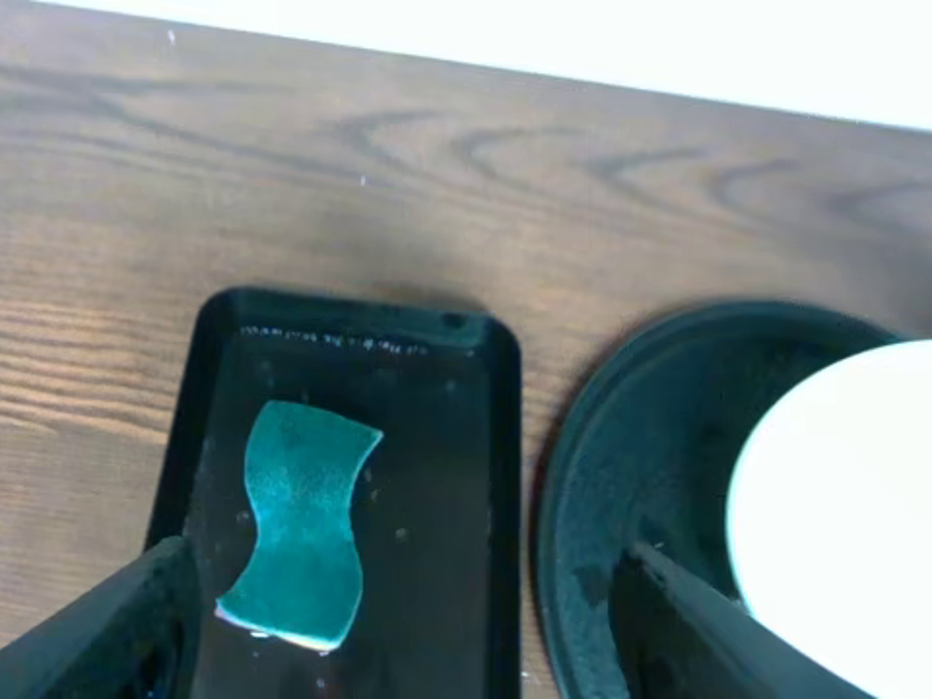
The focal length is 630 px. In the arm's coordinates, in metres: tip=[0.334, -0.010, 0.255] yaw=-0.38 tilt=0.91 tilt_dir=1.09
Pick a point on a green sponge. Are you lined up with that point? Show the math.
Green sponge: at (298, 515)
Going straight down, the gripper lands at: (341, 628)
Gap right in the picture ≈ -0.025 m
Gap up in the picture ≈ 0.054 m
Picture right, in the arm's axes = (cos(yaw), sin(yaw)) = (cos(-0.38), sin(-0.38)) = (0.929, -0.371)
Picture up, in the arm's axes = (-sin(yaw), cos(yaw)) = (0.371, 0.929)
Move = gap right × picture right + gap up × picture up = -0.025 × (0.929, -0.371) + 0.054 × (0.371, 0.929) = (-0.003, 0.059) m
Target = tip + move = (0.334, -0.010) + (-0.003, 0.059) = (0.331, 0.049) m
Length of the move = √((-0.003)² + 0.059²) = 0.059 m
Lined up (within 0.02 m)? 0.059 ≥ 0.02, so no
